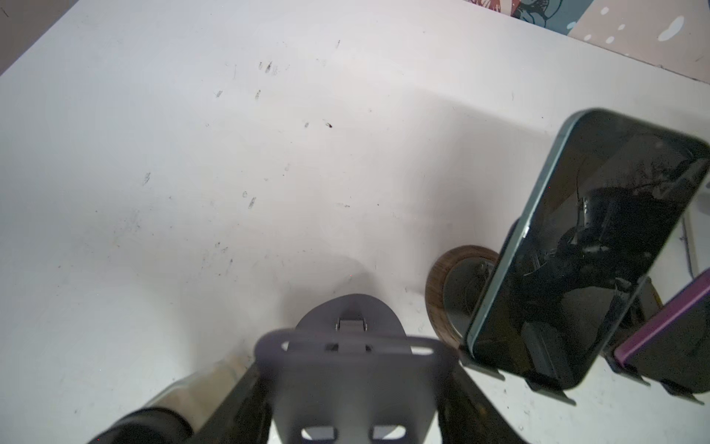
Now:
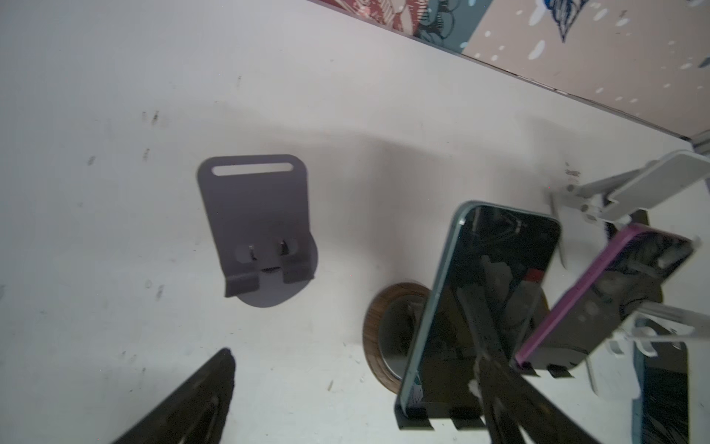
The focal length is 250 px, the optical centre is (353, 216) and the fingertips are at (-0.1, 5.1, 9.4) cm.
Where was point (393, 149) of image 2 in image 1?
[477, 116]
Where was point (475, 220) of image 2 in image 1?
[590, 126]
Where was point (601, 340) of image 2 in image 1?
out of view
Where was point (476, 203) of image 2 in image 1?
[594, 109]
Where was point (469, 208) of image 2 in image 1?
[584, 113]
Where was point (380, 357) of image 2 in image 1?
[443, 310]
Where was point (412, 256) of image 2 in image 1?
[488, 221]
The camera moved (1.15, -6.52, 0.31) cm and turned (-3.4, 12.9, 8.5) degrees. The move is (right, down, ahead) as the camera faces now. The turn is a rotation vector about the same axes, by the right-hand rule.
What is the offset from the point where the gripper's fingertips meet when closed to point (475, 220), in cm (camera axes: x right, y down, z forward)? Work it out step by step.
In image 1: (590, 126)
Lens distortion: small
Corrected for the turn = (590, 126) rotated by (3.4, -12.9, -8.5) degrees = (491, 98)
Parallax in y = 98 - 220 = -122 px
Pixels from centre = 98 - 216 = -118 px
Depth = (focal length × move down - pixels from centre × move ahead) / parallax = (250 × (-6.52) - (-118) × 0.31) / (-122) = (-1630 - (-36.58)) / (-122) = -1593.42 / (-122) = 13.1 cm
Right of the camera = (x - centre x) × depth / focal length = (475 - 353) × 13.1 / 250 = 6.4 cm
Down from the camera = (y - centre y) × depth / focal length = (220 - 216) × 13.1 / 250 = 0.2 cm
From the fingertips = (right, down, depth) - fingertips = (6.4, 0.2, 13.1) - (-0.1, 5.1, 9.4) = (6.5, -4.9, 3.7) cm
Between the fingers? no
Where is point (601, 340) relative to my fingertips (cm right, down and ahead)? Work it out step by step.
In image 1: out of view, so can't triangulate
Depth ≈ 22.5 cm
Right of the camera ≈ 22.4 cm
Down from the camera ≈ 10.5 cm
From the fingertips = (right, down, depth) - fingertips = (22.4, 10.5, 22.5) - (-0.1, 5.1, 9.4) = (22.5, 5.4, 13.1) cm
Between the fingers? no
